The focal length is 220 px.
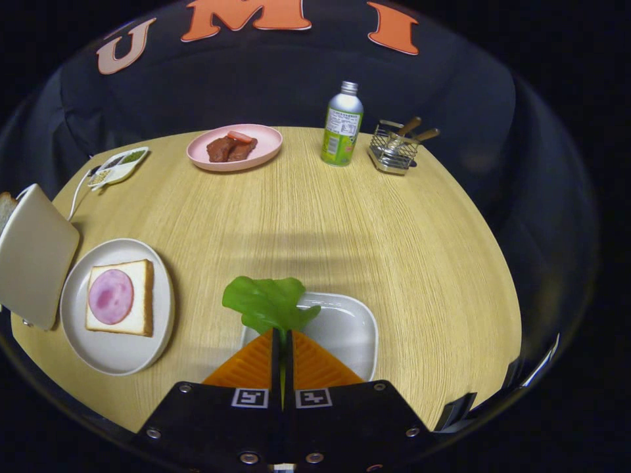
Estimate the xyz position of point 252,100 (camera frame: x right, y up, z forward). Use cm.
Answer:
(-16.3, 46.4, 49.5)

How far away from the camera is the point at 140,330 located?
0.146 meters

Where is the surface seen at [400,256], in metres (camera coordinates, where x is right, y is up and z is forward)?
(0.126, -0.032, 0.299)

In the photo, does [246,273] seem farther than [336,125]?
No

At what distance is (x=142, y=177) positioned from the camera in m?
0.338

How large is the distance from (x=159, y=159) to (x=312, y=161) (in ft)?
1.194

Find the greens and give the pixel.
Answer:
(268, 301)

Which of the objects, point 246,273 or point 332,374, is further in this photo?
point 246,273

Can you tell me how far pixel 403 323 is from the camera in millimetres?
232

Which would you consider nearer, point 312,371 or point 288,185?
point 312,371

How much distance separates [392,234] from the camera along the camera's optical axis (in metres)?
0.324

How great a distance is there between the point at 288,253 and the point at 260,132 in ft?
1.254

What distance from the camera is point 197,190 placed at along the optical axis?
1.075 ft

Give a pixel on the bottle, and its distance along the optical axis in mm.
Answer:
[342,131], 346 mm

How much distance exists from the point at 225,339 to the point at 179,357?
0.059 meters

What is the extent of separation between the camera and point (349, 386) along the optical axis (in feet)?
0.223

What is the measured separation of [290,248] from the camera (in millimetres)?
280

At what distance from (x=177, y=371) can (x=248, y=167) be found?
385 mm

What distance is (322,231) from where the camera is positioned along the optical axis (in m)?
0.307
